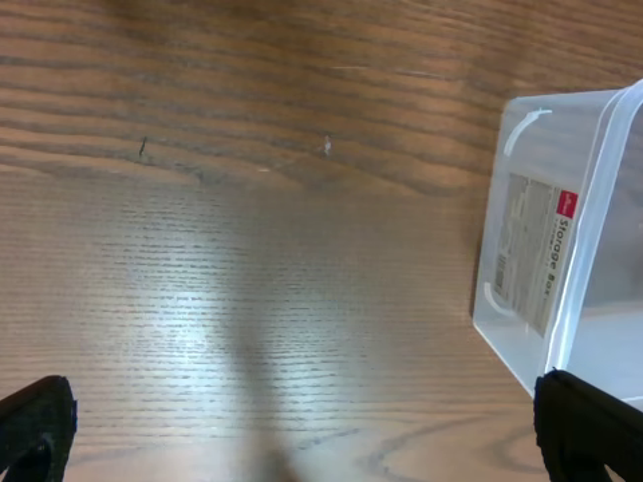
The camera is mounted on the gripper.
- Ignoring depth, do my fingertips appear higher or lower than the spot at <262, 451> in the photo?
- higher
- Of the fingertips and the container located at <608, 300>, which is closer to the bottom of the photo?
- the fingertips
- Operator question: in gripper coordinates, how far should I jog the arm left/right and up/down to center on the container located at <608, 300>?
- right: 233 millimeters, down: 122 millimeters
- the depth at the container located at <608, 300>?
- 347 millimeters
